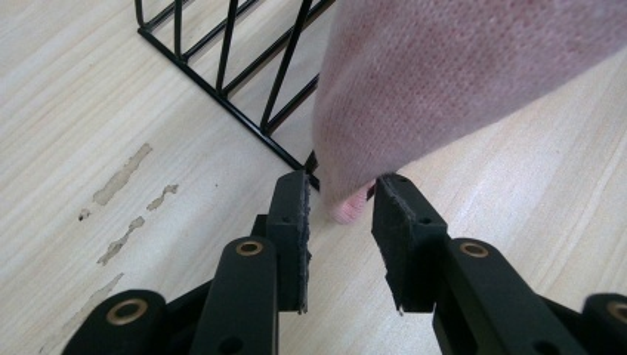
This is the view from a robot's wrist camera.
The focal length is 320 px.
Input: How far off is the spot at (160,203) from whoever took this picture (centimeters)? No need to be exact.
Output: 16
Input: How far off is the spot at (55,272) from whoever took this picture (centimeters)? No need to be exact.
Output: 15
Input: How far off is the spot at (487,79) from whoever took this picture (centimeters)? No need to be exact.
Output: 6
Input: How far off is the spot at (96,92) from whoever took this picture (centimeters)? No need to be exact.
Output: 18
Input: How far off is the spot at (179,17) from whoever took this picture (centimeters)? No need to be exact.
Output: 16
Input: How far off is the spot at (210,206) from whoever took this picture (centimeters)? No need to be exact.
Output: 17
